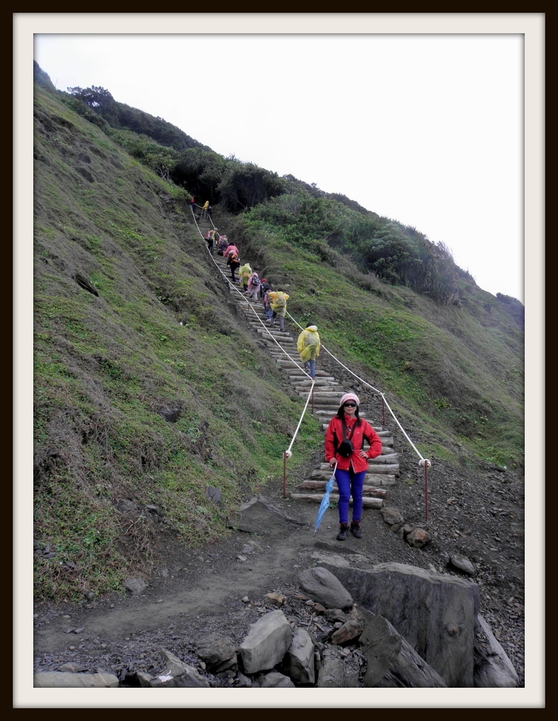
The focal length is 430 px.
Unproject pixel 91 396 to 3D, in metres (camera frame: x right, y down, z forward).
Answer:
(-2.26, 0.43, 5.19)

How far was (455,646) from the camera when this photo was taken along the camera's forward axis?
3.76 metres

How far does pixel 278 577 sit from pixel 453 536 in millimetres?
2783

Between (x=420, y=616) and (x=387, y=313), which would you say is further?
(x=387, y=313)

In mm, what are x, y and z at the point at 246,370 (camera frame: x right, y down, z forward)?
(-755, 224, 10133)

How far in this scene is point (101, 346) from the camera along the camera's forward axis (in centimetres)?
661

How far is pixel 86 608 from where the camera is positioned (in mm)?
3359

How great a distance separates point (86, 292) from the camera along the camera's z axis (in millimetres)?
8203

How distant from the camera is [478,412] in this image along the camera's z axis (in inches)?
480

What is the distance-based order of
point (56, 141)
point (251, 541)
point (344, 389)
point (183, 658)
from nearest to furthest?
point (183, 658) → point (251, 541) → point (344, 389) → point (56, 141)

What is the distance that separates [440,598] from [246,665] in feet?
6.55

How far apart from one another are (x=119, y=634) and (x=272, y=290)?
15053mm

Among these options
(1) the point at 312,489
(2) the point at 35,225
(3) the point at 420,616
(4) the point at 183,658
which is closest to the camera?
(4) the point at 183,658

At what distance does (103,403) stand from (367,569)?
139 inches

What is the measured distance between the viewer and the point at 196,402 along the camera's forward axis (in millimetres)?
7078

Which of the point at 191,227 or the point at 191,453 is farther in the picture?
the point at 191,227

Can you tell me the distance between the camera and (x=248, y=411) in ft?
27.4

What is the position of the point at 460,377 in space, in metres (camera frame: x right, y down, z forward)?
(5.60, 0.53, 13.28)

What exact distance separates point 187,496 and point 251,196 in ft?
81.5

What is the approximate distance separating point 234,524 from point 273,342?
8.65 metres

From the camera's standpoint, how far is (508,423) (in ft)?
38.8

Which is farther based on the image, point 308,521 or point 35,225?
point 35,225

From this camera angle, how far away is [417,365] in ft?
44.6
